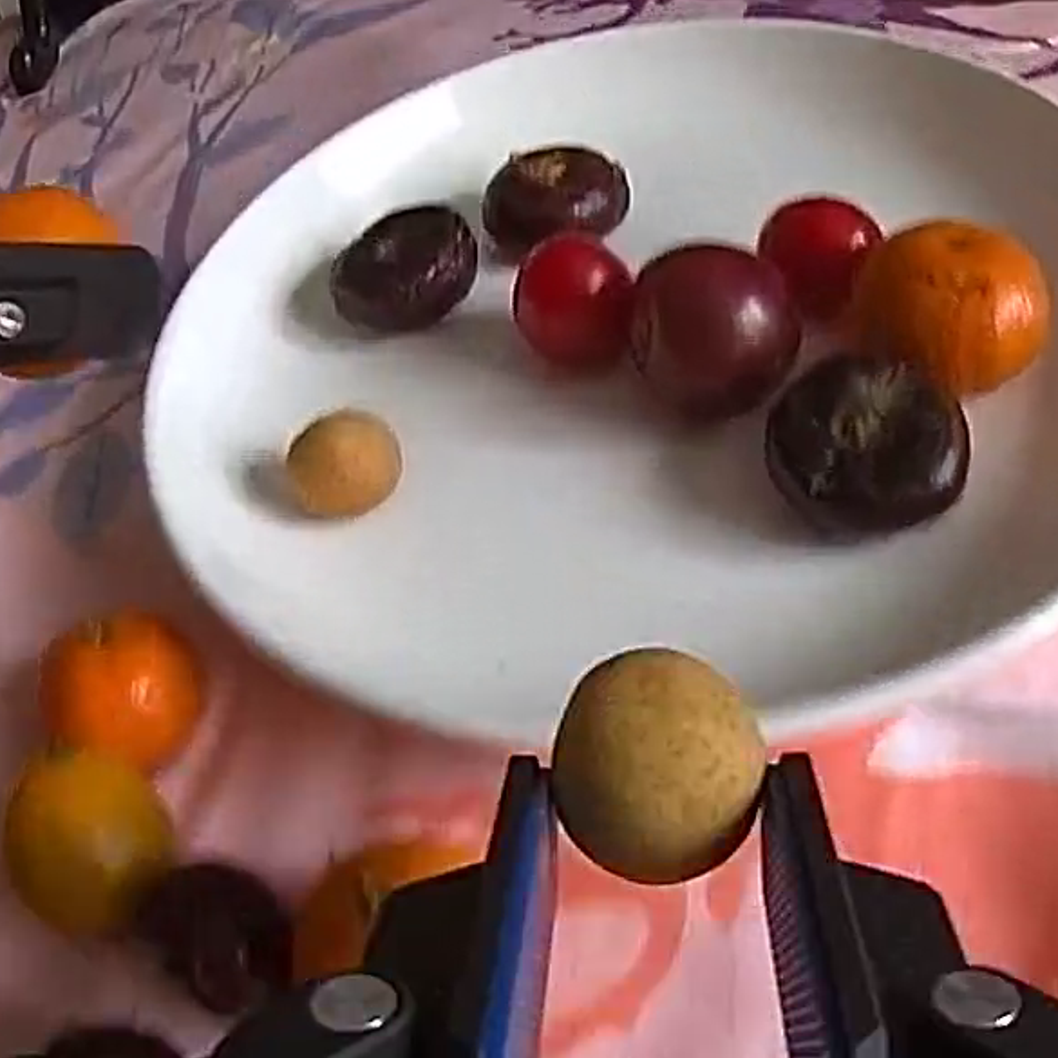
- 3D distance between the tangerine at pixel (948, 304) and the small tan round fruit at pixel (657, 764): 5.9 inches
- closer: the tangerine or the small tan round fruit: the small tan round fruit
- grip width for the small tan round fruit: 0.9 inches
